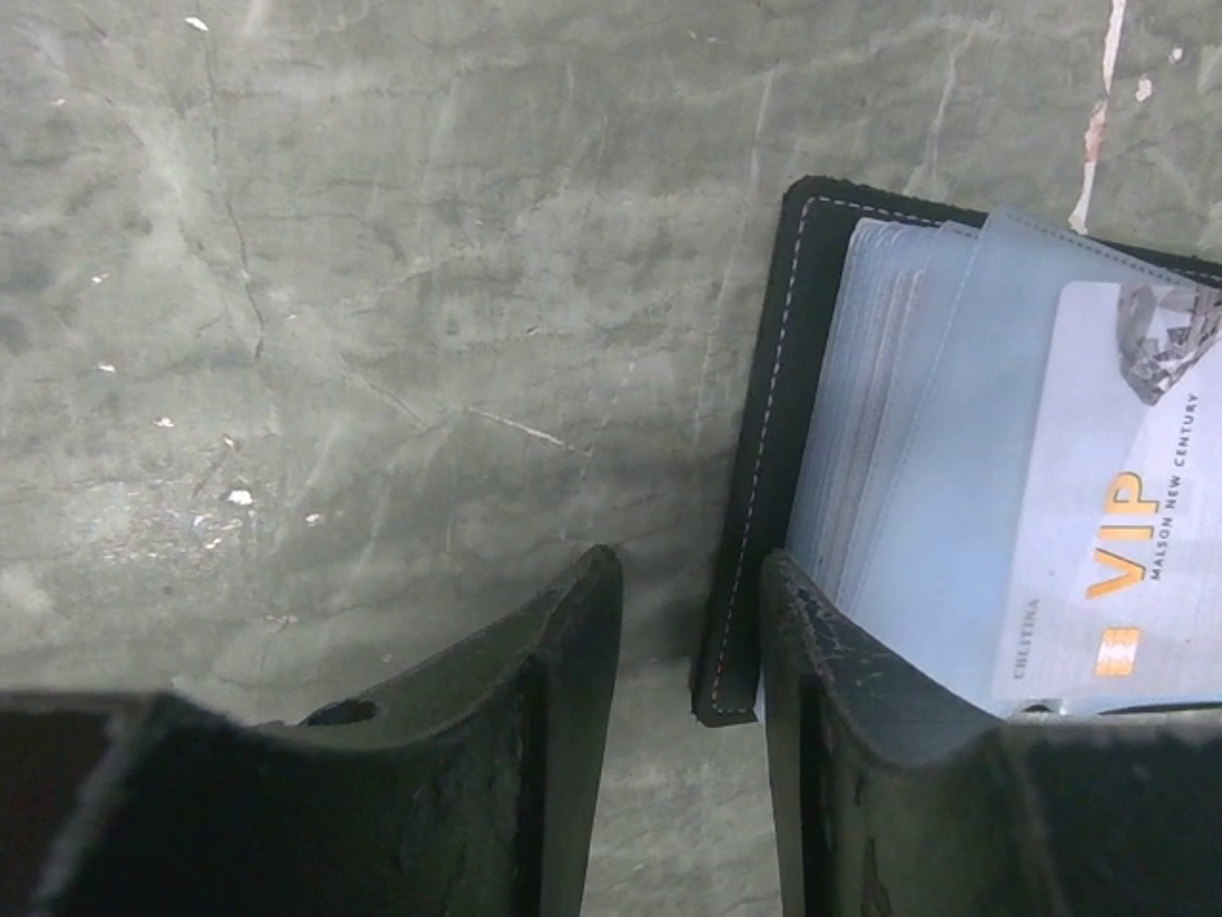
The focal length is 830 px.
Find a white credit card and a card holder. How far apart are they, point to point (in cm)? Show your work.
White credit card: pixel (1171, 371), depth ≈ 15.7 cm
Card holder: pixel (827, 205), depth ≈ 13.9 cm
Offset across the image ≈ 7.3 cm
Depth offset = 15.7 − 13.9 = 1.8 cm
Total distance = √(offset across the image² + depth offset²) = √(7.3² + 1.8²) = 7.5 cm
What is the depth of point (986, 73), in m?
0.145
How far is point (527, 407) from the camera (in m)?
0.140
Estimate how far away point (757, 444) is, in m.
0.149
